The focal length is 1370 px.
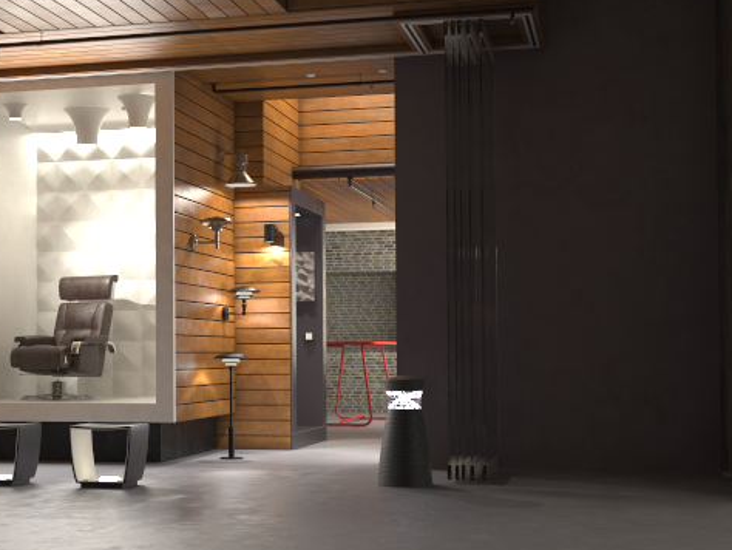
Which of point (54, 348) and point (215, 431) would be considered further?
point (215, 431)

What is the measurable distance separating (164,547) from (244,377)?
6.13 metres

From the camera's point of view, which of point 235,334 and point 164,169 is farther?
point 235,334

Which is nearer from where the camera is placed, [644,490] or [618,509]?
[618,509]

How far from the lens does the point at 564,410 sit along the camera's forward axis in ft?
32.5

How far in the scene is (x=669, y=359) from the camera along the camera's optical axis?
32.1 feet

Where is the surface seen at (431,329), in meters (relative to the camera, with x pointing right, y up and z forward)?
(0.48, -0.40, 10.11)

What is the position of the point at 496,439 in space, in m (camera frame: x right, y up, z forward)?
(0.90, -1.15, 9.62)

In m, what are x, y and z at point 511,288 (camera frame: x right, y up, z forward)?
(1.05, -0.10, 10.01)

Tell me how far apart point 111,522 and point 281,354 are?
5271mm

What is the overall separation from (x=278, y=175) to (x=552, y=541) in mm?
6984

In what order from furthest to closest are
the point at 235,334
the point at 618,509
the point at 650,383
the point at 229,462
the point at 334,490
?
the point at 235,334
the point at 229,462
the point at 650,383
the point at 334,490
the point at 618,509

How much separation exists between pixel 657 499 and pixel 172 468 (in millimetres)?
3677

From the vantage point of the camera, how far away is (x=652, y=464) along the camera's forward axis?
9.78m

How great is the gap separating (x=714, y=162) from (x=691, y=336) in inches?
47.9

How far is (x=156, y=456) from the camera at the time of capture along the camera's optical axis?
34.4ft

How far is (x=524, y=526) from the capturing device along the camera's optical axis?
21.9 ft

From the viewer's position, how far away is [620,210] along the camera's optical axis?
992cm

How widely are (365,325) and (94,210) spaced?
8.90 meters

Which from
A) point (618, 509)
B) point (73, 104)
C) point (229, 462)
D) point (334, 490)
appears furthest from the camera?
point (73, 104)

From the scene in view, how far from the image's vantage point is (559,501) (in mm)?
7787

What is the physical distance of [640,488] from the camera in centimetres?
851

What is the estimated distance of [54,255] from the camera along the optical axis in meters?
12.3
